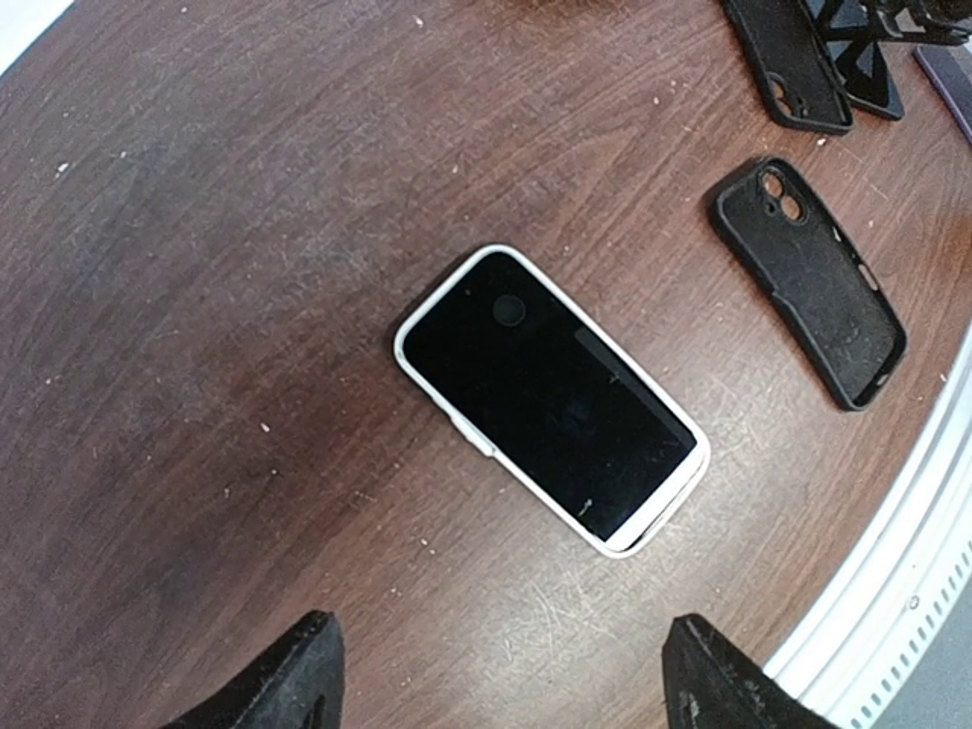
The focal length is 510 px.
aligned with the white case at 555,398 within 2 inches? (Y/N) Y
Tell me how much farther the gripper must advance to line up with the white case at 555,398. 144 millimeters
